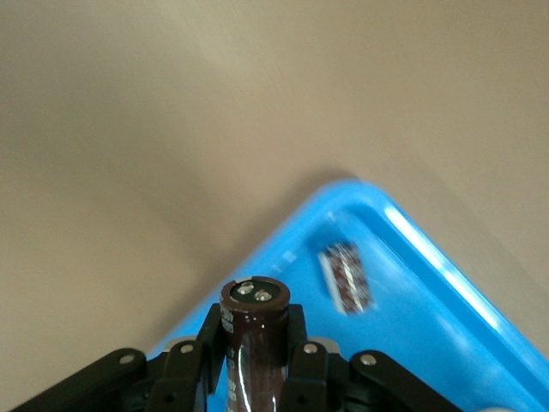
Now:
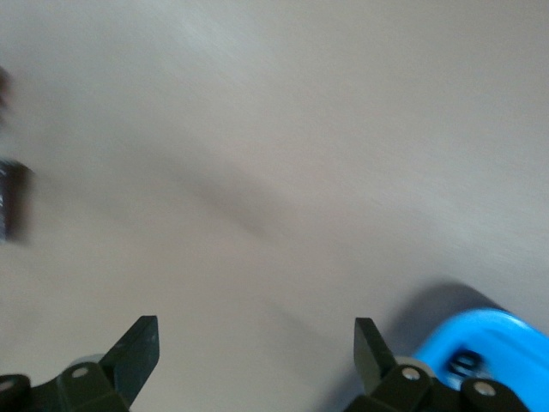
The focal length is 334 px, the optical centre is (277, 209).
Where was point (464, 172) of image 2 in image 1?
[370, 61]
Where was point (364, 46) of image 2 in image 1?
out of view
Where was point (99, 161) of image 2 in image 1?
out of view
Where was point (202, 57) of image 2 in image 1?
out of view
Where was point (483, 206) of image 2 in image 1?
[383, 99]
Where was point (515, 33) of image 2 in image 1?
out of view
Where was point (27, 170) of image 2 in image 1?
out of view
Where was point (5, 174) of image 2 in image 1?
out of view
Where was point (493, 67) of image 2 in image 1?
out of view
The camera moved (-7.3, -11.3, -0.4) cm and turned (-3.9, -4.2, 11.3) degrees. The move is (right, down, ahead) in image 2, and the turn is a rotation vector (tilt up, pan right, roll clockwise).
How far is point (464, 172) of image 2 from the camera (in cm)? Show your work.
In image 1: (370, 61)
Lens distortion: small
Corrected for the turn = (370, 61) rotated by (3.9, 4.2, -11.3) degrees = (365, 11)
Shift in y = 11 - 172 = -161 px
Pixels from centre = 11 - 209 = -198 px
Depth = (focal length × move down - pixels from centre × move ahead) / shift = (334 × (-11.3) - (-198) × (-0.4)) / (-161) = (-3774.2 - 79.2) / (-161) = -3853.4 / (-161) = 23.9 cm
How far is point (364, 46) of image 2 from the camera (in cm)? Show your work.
In image 1: out of view, so can't triangulate
Depth ≈ 22.6 cm
